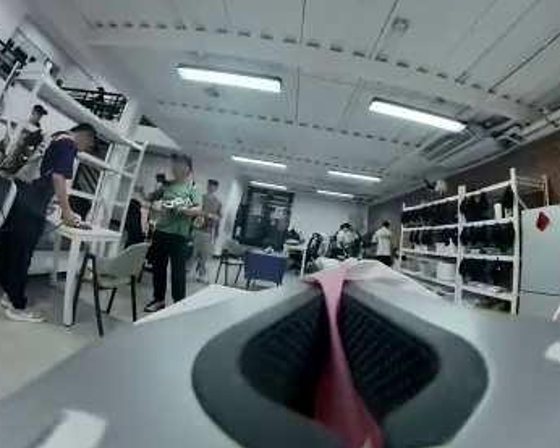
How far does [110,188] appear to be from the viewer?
142.75 inches

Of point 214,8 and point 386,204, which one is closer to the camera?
point 214,8

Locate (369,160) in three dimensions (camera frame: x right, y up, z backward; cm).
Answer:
(204.1, 140.3, -514.8)

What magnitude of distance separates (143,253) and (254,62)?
236.1 centimetres

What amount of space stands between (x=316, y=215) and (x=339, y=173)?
1274mm

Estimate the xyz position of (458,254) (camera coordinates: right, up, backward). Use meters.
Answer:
(2.473, -0.570, -2.938)

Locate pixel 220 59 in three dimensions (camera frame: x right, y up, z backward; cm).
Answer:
(-81.9, 197.3, -256.2)

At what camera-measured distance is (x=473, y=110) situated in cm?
233.6

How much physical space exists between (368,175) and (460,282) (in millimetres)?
2965

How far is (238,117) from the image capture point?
4.120 m

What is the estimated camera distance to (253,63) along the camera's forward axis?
8.371ft

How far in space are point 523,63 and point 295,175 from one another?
469.1 cm

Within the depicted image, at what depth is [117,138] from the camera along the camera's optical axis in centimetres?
312.5

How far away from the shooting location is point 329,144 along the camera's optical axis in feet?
15.149

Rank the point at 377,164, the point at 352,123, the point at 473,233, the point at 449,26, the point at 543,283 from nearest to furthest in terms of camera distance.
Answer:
1. the point at 449,26
2. the point at 543,283
3. the point at 473,233
4. the point at 352,123
5. the point at 377,164

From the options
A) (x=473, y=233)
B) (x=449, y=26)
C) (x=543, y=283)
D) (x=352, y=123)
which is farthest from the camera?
(x=352, y=123)

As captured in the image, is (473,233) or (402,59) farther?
(473,233)

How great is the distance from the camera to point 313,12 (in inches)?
62.31

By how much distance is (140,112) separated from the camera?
3.768m

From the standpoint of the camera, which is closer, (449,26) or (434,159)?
(449,26)

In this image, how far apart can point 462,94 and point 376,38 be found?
49.55 inches

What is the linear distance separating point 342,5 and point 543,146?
3.129 metres

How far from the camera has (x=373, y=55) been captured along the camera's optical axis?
1949mm
